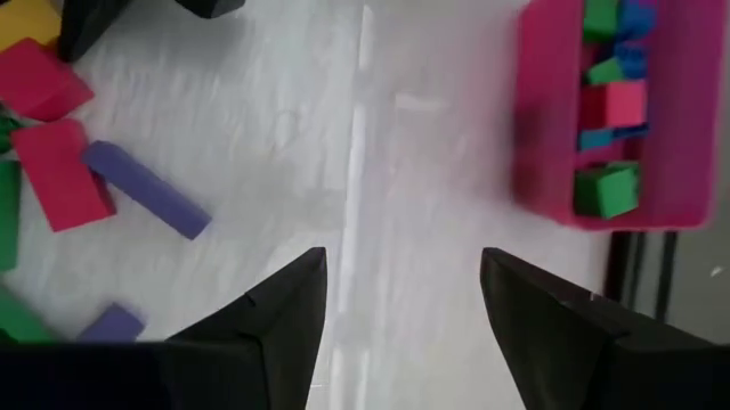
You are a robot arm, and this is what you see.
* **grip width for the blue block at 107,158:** 0.02 m
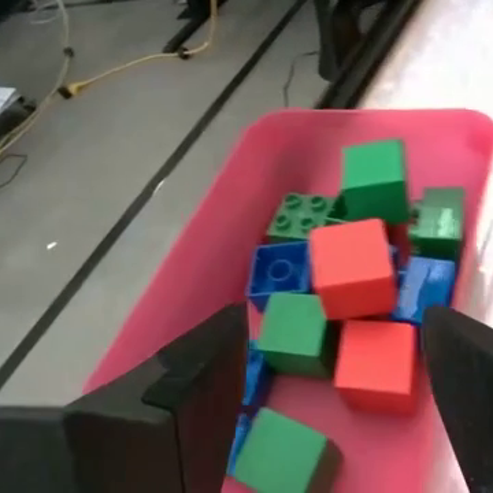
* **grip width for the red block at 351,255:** 0.03 m
